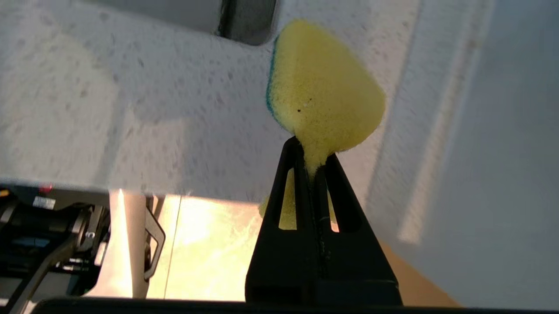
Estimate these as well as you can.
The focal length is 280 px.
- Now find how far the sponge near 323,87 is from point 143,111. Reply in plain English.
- The straight-line distance between point 143,111 and the sponge near 323,87 is 10.4 centimetres.
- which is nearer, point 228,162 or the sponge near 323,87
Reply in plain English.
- Depth-wise, of point 228,162 and the sponge near 323,87, the nearer is the sponge near 323,87.
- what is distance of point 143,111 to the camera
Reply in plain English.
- Point 143,111 appears at a camera distance of 16.0 centimetres.
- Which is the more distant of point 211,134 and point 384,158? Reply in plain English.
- When point 211,134 and point 384,158 are compared by camera distance, the farther is point 384,158.
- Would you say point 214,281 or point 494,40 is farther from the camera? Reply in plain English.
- Between point 214,281 and point 494,40, the object deeper in the scene is point 214,281.
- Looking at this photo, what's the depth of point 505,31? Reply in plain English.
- Relative to the camera, point 505,31 sits at a depth of 18.2 centimetres.
